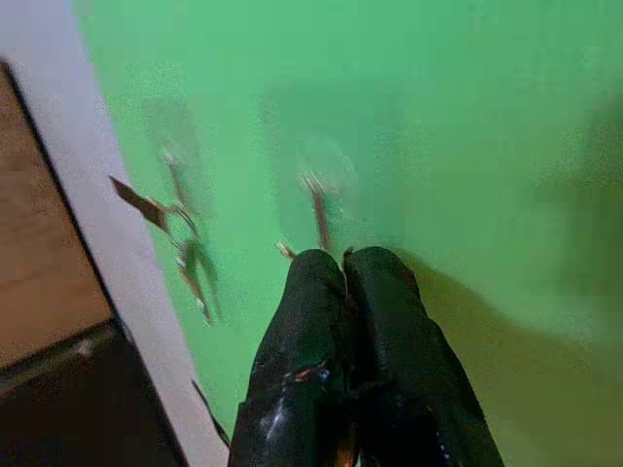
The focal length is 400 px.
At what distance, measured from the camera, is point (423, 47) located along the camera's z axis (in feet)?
0.250

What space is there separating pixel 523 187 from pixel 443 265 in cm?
2.6

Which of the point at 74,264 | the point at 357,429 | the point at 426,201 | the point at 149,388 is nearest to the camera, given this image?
the point at 357,429

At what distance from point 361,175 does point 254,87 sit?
4.8 cm

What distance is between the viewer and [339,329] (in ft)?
0.225

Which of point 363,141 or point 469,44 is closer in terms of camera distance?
point 469,44

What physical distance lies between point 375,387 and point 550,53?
0.197ft

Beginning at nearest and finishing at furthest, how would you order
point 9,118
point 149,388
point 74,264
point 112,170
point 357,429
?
point 357,429 < point 112,170 < point 9,118 < point 74,264 < point 149,388

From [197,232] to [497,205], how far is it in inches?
6.07

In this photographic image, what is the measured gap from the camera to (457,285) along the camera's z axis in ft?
0.297

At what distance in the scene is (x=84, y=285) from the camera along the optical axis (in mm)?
574

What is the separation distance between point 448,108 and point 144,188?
8.18 inches

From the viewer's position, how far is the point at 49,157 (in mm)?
521

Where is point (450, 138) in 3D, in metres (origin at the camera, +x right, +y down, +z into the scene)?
(0.028, -0.018, 0.079)

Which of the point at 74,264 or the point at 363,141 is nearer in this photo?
the point at 363,141

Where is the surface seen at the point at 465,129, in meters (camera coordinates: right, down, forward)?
(0.030, -0.019, 0.076)

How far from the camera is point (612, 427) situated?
0.250 feet

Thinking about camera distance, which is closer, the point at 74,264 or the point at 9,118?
the point at 9,118

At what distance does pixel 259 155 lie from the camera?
13.2cm

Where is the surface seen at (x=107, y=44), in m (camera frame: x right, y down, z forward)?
(-0.104, -0.094, 0.198)

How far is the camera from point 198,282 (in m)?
0.222

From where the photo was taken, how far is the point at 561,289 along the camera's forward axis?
0.241ft

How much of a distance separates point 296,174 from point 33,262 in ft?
1.823
